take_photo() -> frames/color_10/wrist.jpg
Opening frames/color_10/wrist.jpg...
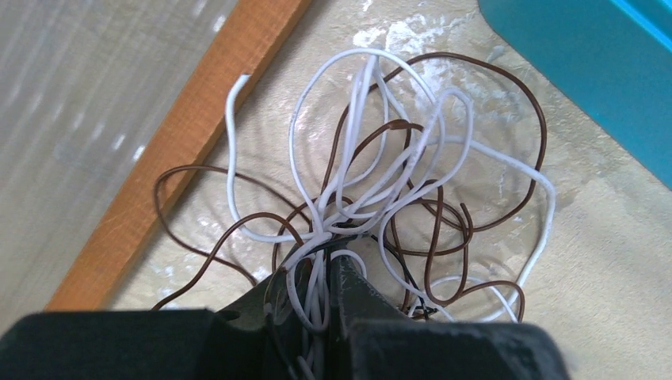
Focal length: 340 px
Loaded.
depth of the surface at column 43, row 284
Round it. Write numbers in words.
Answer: sixteen centimetres
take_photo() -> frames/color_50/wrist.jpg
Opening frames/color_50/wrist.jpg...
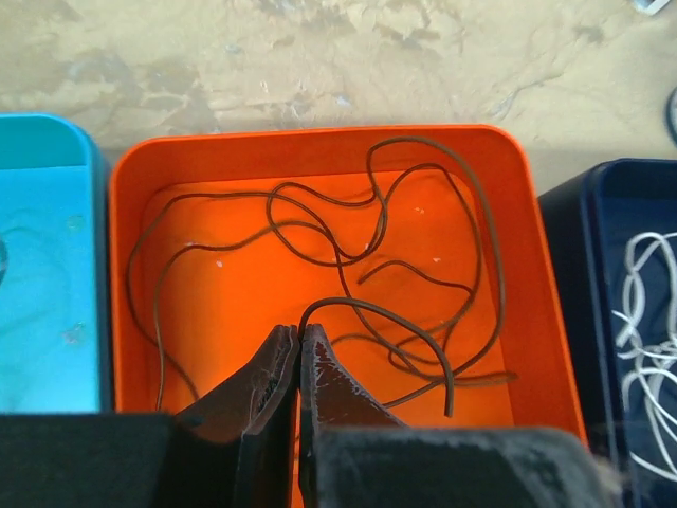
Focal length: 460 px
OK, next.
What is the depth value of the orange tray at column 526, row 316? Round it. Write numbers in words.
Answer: twenty-two centimetres
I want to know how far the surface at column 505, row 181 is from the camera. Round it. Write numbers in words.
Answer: twenty-three centimetres
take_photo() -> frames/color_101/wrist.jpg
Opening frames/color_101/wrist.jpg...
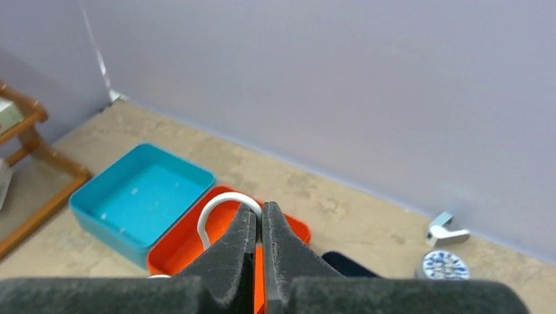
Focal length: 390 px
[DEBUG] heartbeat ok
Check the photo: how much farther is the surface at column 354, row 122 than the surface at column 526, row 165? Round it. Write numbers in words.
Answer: ten centimetres
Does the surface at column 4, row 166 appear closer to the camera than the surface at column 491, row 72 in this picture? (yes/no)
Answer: no
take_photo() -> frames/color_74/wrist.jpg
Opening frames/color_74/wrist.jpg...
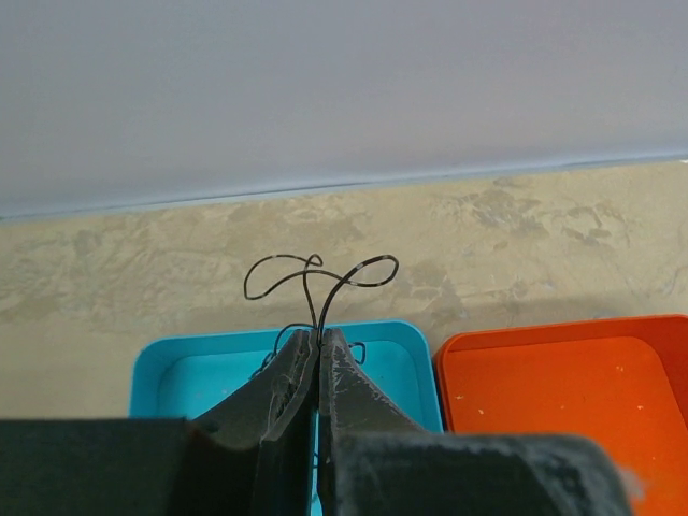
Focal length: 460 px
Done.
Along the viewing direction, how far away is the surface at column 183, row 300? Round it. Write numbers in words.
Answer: thirty-six centimetres
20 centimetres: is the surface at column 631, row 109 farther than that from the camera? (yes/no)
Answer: yes
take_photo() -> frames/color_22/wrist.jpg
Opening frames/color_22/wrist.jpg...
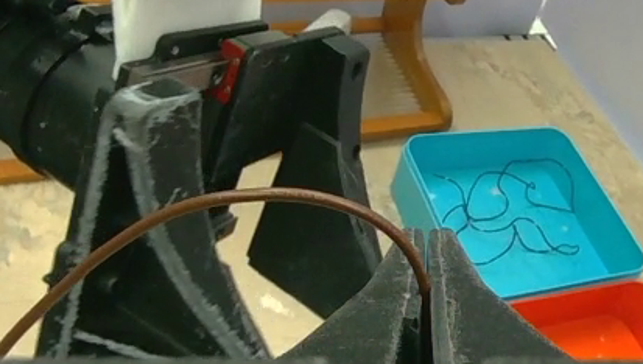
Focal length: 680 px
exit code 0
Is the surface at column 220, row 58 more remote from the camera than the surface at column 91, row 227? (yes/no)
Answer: yes
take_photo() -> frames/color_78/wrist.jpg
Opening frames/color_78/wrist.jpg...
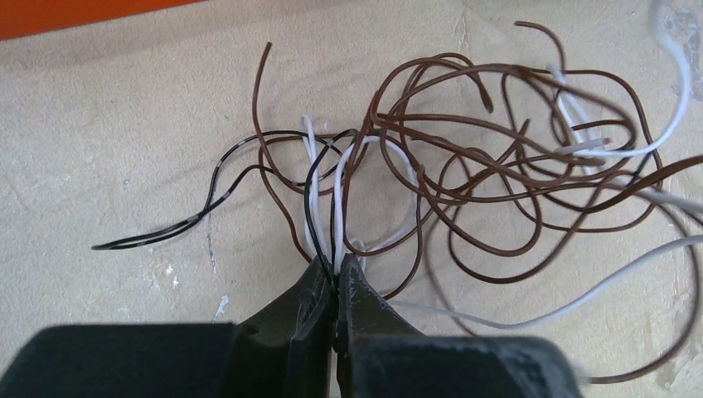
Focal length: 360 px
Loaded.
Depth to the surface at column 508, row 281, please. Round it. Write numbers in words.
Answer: eighteen centimetres
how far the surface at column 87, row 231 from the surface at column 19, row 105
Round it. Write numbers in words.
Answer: five centimetres
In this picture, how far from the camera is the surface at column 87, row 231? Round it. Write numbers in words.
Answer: thirteen centimetres
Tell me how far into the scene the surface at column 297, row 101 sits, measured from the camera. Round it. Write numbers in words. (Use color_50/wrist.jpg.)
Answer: twenty-six centimetres
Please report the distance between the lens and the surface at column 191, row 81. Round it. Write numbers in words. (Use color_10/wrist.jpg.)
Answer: thirteen centimetres
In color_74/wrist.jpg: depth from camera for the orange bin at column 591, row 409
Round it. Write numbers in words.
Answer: thirty-three centimetres
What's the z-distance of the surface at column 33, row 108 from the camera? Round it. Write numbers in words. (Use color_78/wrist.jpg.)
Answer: thirteen centimetres
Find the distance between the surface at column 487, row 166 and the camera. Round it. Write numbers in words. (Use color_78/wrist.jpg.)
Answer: seventeen centimetres
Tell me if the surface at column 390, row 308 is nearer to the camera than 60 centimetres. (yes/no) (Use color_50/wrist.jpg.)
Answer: yes
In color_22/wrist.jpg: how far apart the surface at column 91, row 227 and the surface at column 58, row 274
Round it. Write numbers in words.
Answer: two centimetres
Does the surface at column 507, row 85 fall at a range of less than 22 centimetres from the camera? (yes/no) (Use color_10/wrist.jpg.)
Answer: yes
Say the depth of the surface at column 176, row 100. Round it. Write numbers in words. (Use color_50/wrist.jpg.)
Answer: twenty-five centimetres
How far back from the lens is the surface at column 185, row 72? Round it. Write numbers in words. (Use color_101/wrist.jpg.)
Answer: seventy-seven centimetres
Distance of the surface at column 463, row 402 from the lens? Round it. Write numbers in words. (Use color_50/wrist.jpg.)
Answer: twenty-four centimetres
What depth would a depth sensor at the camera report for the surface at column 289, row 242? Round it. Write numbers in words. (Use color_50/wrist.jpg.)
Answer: twenty-four centimetres
